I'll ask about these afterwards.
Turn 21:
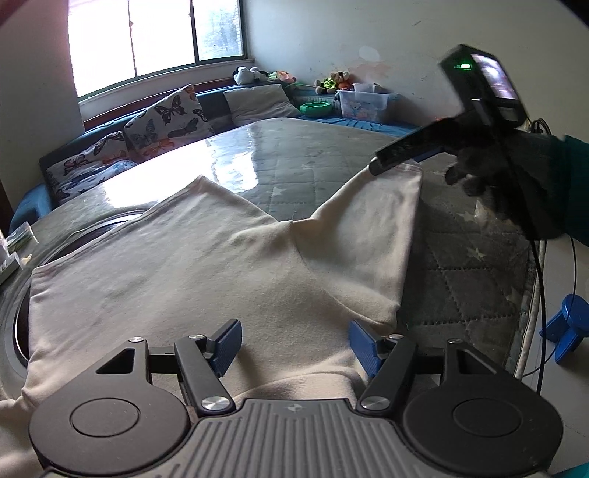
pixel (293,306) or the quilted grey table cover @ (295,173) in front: Pixel (293,306)
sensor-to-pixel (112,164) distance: 140.6 centimetres
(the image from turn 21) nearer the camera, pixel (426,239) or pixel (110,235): Pixel (426,239)
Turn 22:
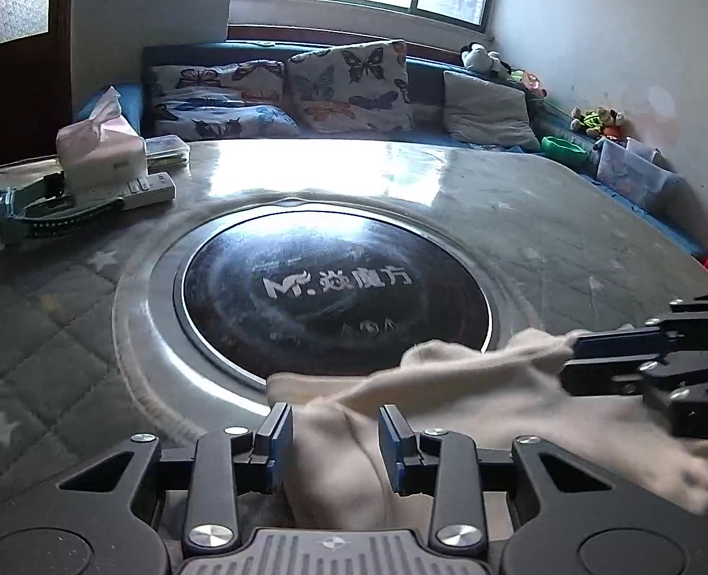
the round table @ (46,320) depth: 22.3 centimetres
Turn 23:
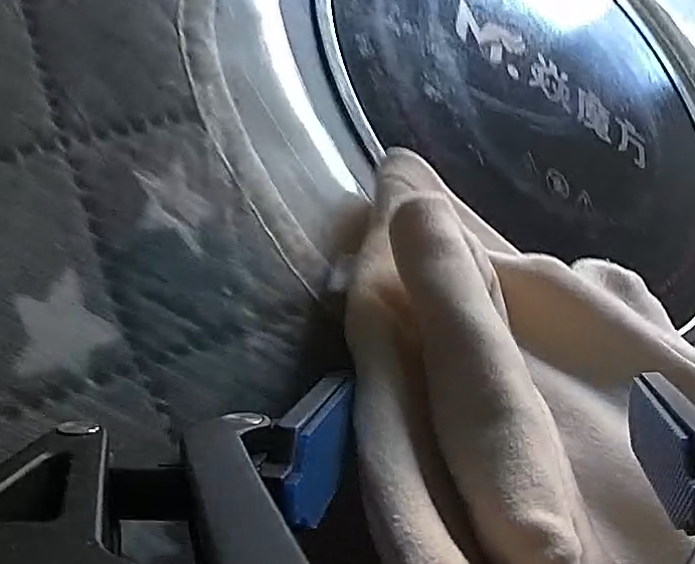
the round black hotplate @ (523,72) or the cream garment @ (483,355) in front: The cream garment
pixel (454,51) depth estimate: 26.9 centimetres
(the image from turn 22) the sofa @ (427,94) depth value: 217.1 centimetres
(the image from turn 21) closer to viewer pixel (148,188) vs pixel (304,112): Pixel (148,188)
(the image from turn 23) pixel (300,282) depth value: 19.0 centimetres
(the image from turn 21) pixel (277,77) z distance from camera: 236.0 centimetres
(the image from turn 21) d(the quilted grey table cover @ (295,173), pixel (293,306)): 24.7 centimetres
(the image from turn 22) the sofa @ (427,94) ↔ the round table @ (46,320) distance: 231.6 centimetres
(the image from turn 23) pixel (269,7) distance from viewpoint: 22.2 centimetres
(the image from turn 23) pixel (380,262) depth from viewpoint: 18.5 centimetres
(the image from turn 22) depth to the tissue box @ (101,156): 34.3 centimetres
